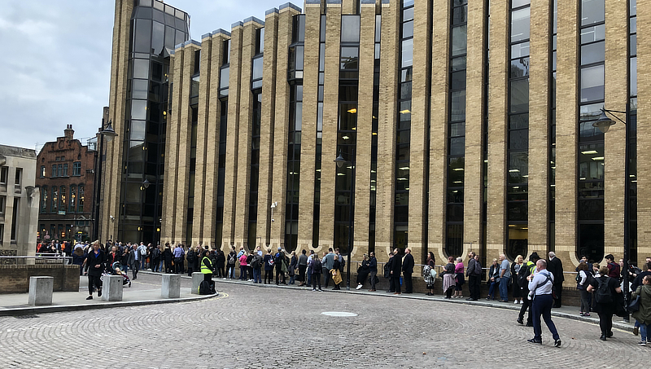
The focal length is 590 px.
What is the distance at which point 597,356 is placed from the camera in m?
10.8

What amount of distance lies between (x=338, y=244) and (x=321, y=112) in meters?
7.66

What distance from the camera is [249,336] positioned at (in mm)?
11672

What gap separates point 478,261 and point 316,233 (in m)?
12.4

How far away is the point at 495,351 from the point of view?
10.9 m

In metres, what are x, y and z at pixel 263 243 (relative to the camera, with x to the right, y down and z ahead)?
(-3.59, 3.43, 34.31)

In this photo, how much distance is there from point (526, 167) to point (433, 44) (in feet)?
26.1

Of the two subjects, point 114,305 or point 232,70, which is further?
point 232,70

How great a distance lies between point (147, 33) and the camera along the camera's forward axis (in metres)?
46.7

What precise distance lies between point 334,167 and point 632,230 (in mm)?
15378

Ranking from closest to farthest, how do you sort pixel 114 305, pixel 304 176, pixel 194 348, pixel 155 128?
1. pixel 194 348
2. pixel 114 305
3. pixel 304 176
4. pixel 155 128

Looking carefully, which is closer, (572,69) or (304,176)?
(572,69)

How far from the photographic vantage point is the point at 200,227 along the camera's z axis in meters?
38.8

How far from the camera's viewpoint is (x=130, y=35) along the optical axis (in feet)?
153

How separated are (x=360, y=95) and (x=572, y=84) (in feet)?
37.1

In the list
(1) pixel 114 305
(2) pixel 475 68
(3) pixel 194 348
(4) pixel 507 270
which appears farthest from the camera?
(2) pixel 475 68

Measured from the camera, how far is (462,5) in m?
28.7

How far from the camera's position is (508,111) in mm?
26438

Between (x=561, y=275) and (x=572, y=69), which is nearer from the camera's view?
(x=561, y=275)

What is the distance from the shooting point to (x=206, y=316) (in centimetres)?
1489

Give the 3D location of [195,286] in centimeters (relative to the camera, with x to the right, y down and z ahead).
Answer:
(-458, 359, 2100)

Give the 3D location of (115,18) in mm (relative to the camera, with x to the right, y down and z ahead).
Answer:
(-16808, -13316, 47688)

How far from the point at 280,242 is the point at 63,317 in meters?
19.7
